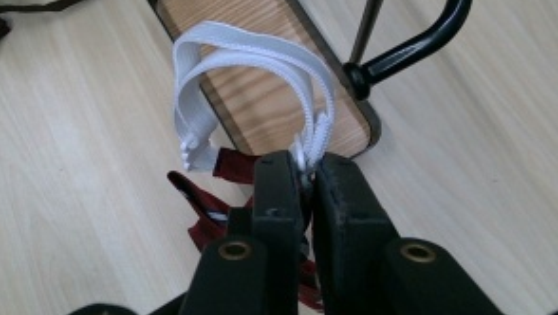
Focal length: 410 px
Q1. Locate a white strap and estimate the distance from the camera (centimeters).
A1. (240, 48), 10.3 cm

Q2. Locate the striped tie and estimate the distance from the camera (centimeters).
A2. No striped tie in this image.

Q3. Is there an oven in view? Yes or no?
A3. No.

